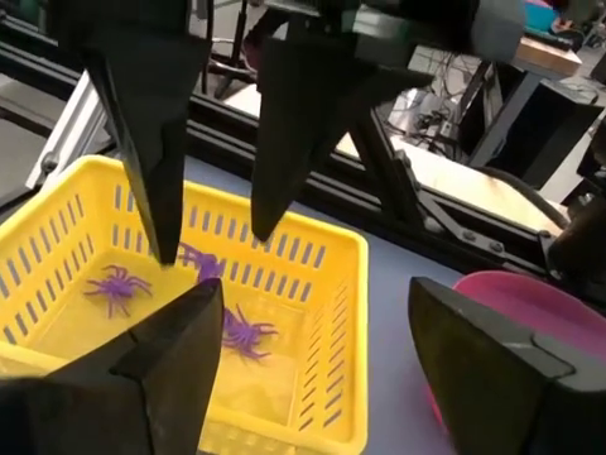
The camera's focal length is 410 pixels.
**Question:** Say the depth of point (4, 178). I need it in cm.
**Answer:** 126.6

**Question:** What depth would a depth sensor at the camera report for point (484, 343) (cm)?
**Answer:** 7.5

**Question:** What's the distance to point (386, 157) from the camera position (cm)?
**Answer:** 28.3

**Question:** Which object, point (28, 99) or point (359, 364), has more distance to the camera?
**Answer:** point (28, 99)

**Question:** distance camera point (490, 231)
I need it in cm.
**Answer:** 33.7

